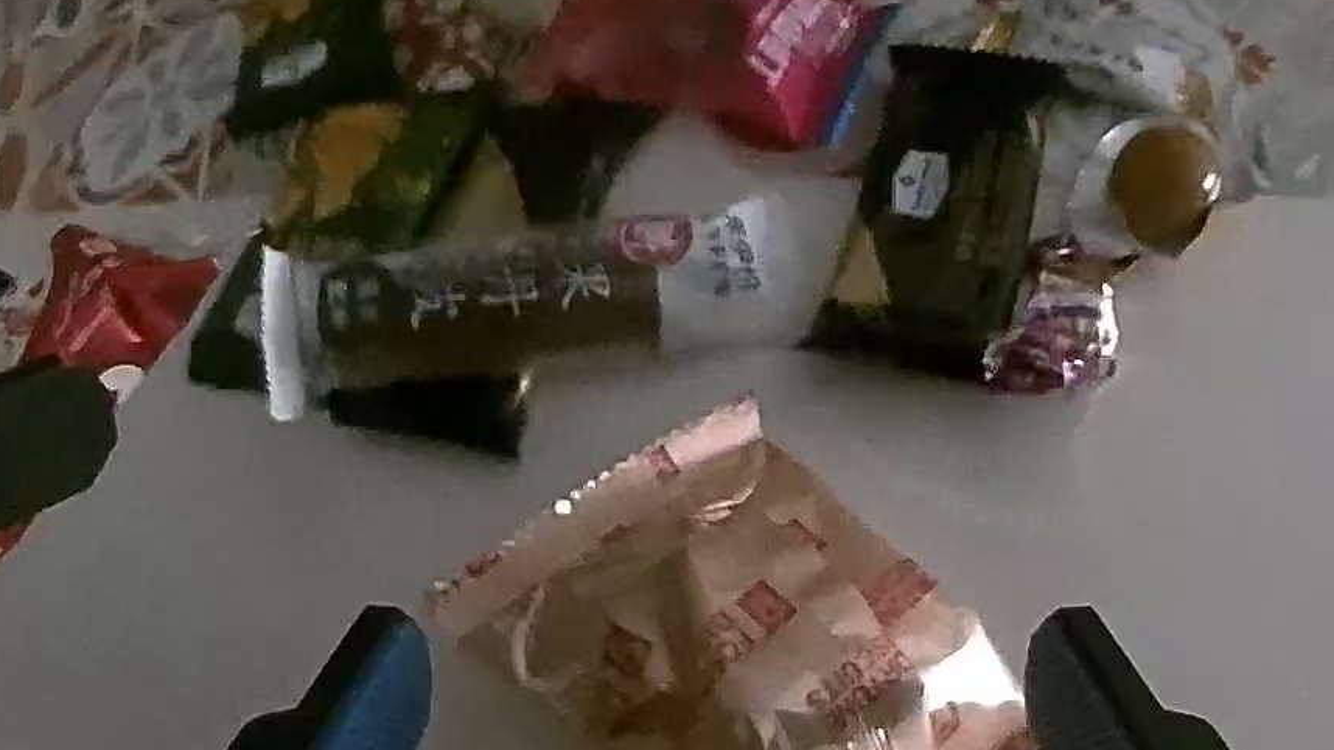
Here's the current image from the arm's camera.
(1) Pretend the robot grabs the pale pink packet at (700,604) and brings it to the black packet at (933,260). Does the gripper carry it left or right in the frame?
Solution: right
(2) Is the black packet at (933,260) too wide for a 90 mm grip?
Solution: no
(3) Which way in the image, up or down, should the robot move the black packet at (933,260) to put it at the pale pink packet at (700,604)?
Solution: down
